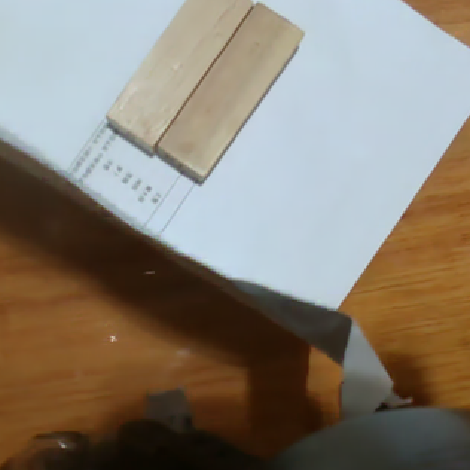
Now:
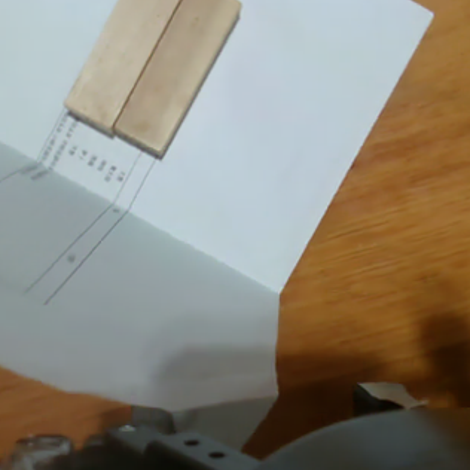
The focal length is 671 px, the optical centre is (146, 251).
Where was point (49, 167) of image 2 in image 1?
[80, 179]
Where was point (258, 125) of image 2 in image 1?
[306, 161]
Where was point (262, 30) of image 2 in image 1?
[321, 63]
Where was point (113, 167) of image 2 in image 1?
[149, 187]
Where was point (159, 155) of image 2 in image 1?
[200, 180]
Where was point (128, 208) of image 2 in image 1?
[160, 232]
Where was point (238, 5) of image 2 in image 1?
[301, 34]
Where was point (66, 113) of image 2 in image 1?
[105, 125]
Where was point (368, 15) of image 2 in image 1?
[431, 63]
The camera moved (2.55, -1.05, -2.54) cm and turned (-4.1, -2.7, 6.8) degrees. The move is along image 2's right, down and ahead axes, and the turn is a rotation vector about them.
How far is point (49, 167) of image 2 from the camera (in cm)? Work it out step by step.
Match in image 1: (80, 179)
Lens distortion: small
Corrected for the turn = (80, 179) rotated by (4.1, 2.7, -6.8) degrees = (100, 137)
Disparity in x = 100 − 49 = 51 px
Pixels from centre = 100 − 146 = -46 px
Depth = (focal length × move right − pixels from centre × move ahead) ÷ disparity = (671 × 2.55 − (-46) × (-2.54)) ÷ 51 = (1711.05 − 116.84) ÷ 51 = 1594.21 ÷ 51 = 31.3 cm
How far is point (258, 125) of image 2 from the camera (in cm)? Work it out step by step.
Match in image 1: (306, 161)
Lens distortion: small
Corrected for the turn = (306, 161) rotated by (4.1, 2.7, -6.8) degrees = (327, 89)
Disparity in x = 327 − 258 = 69 px
Pixels from centre = 327 − 146 = 181 px
Depth = (focal length × move right − pixels from centre × move ahead) ÷ disparity = (671 × 2.55 − 181 × (-2.54)) ÷ 69 = (1711.05 − (-459.74)) ÷ 69 = 2170.79 ÷ 69 = 31.5 cm
